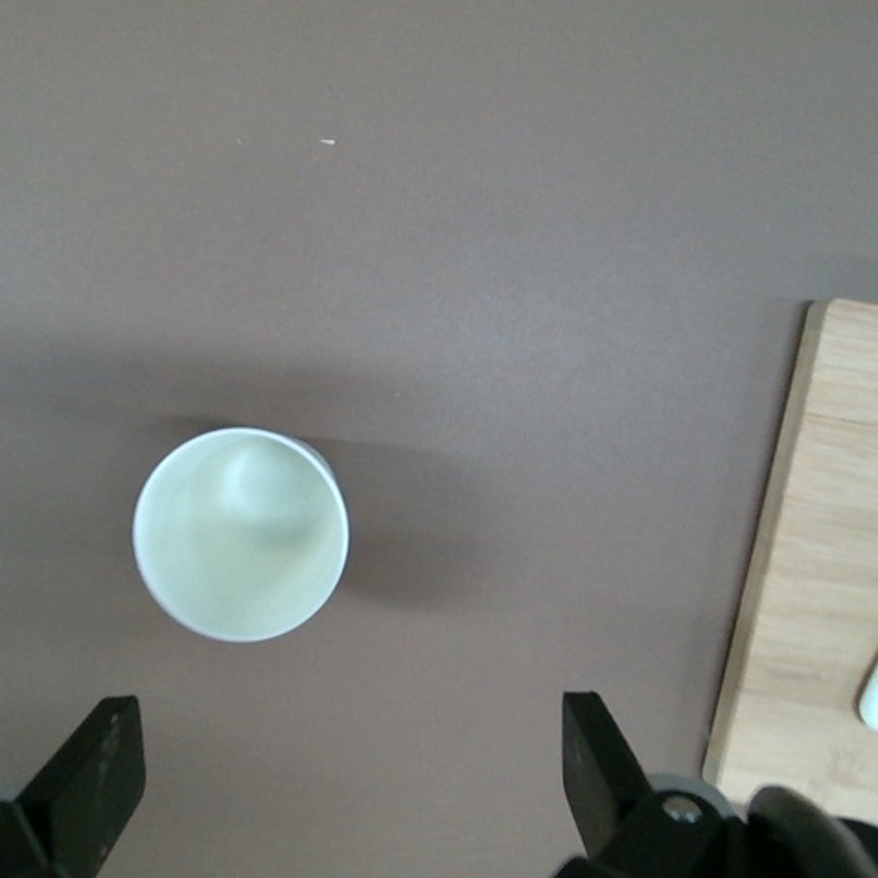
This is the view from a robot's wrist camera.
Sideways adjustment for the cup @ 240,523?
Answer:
Something like 5.9 cm to the left.
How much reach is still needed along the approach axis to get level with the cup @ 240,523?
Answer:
The cup @ 240,523 is 15.9 cm ahead.
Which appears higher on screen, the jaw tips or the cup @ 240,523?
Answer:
In the photo, the cup @ 240,523 appears higher than the jaw tips.
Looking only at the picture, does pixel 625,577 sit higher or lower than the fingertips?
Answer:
Pixel 625,577 is higher in the picture.
